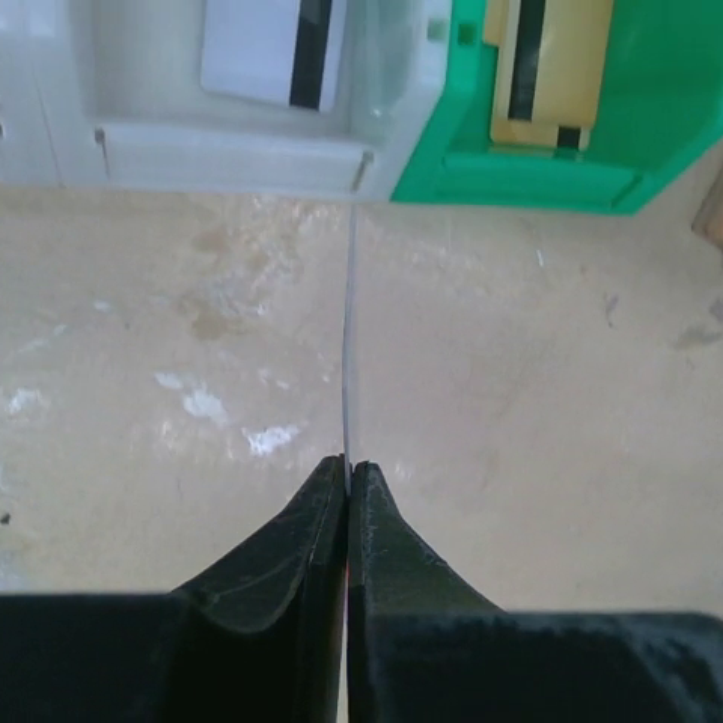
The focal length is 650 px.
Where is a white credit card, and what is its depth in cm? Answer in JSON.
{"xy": [271, 38], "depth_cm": 25.3}
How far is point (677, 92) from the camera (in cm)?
26.0
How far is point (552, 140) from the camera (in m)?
0.303
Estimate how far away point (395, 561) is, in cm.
8.9
